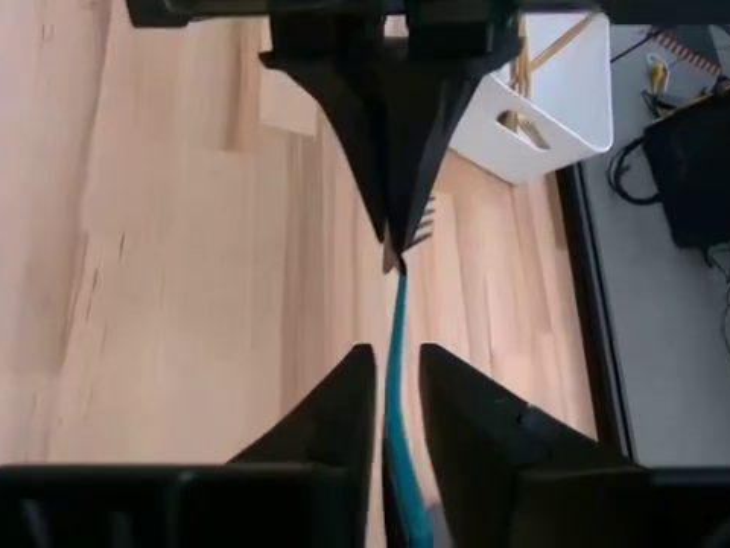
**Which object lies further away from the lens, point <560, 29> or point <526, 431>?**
point <560, 29>

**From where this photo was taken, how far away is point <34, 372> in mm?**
223

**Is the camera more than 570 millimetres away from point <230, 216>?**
no

